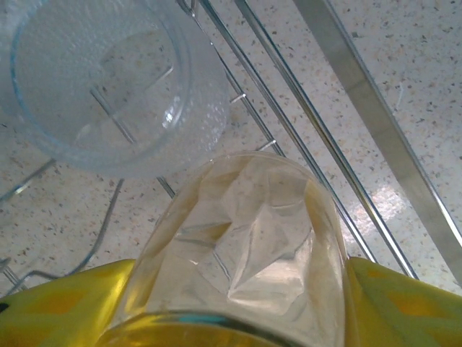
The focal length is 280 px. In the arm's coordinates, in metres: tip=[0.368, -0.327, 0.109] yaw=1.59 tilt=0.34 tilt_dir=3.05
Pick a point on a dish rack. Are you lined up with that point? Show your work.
Dish rack: pixel (318, 14)
Going straight down, the gripper lands at: (234, 276)
Gap right in the image: about 0.053 m
Gap up in the image: about 0.117 m
Image right, in the arm's axes = (cos(yaw), sin(yaw)) = (cos(1.59), sin(1.59)) = (-0.019, 1.000)
Image up, in the arm's axes = (-sin(yaw), cos(yaw)) = (-1.000, -0.019)
Move = gap right * image right + gap up * image up = 0.053 * (-0.019, 1.000) + 0.117 * (-1.000, -0.019) = (-0.118, 0.051) m
Goal = tip + move = (0.368, -0.327) + (-0.118, 0.051) = (0.250, -0.276) m
Distance to move = sqrt((-0.118)^2 + 0.051^2) = 0.129 m
Lined up (within 0.02 m)? 0.129 >= 0.02, so no
